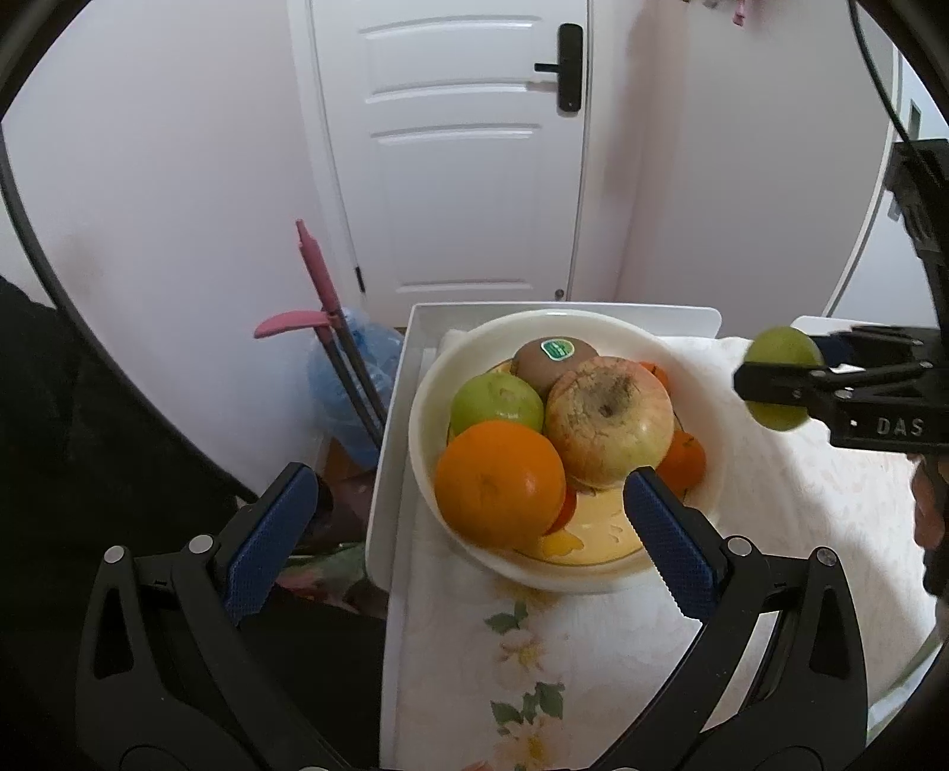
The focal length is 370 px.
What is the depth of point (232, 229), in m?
0.602
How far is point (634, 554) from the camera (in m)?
0.165
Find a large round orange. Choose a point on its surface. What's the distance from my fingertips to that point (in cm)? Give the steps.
Where the fingertips would meet: pixel (472, 458), depth ≈ 13.1 cm
Large round orange: pixel (499, 475), depth ≈ 14.0 cm
Forward = object depth − fingertip depth = 14.0 − 13.1 = 0.9 cm
Right of the fingertips ≈ 1.1 cm
Down from the fingertips ≈ 1.0 cm
Total distance = √(forward² + right² + down²) = √(0.9² + 1.1² + 1.0²) = 1.7 cm
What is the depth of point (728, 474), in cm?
20.0
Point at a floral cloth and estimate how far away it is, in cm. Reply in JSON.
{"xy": [505, 675], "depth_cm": 13.1}
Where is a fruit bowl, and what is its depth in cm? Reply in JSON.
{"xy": [492, 344], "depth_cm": 25.8}
